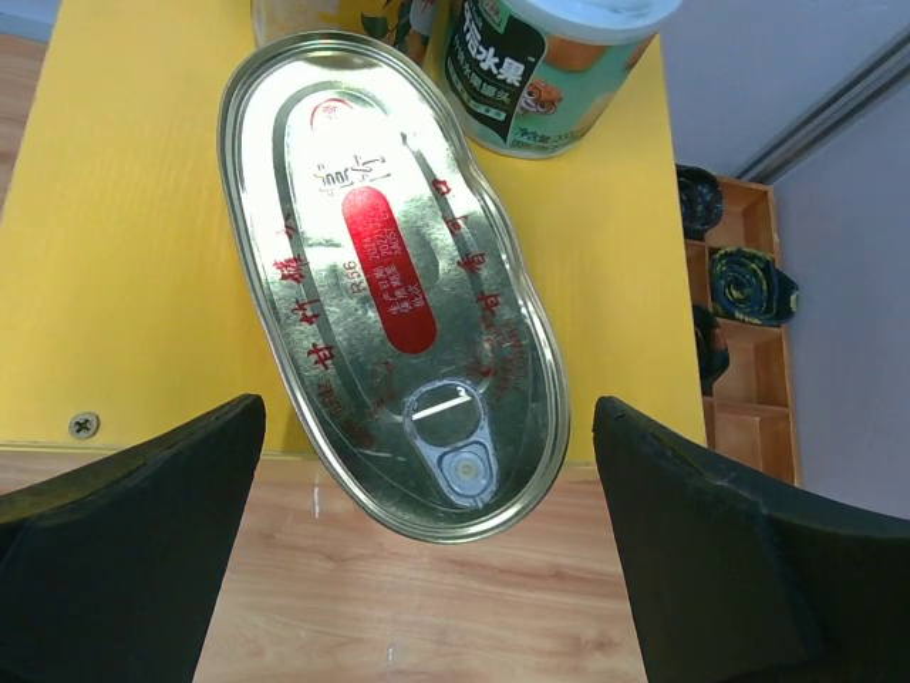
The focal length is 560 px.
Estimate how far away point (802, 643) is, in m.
0.06
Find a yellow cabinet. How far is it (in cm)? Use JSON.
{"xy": [128, 258], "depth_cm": 17.6}
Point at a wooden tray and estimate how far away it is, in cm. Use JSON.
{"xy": [774, 342], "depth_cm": 57.4}
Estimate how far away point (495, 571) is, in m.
0.50
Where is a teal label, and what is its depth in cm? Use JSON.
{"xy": [549, 78], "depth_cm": 16.9}
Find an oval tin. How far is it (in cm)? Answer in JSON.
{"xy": [391, 272], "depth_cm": 14.7}
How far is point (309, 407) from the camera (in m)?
0.13
